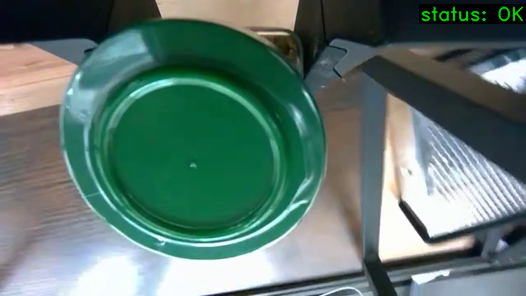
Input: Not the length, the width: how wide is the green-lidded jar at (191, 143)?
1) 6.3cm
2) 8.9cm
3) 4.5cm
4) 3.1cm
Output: 1
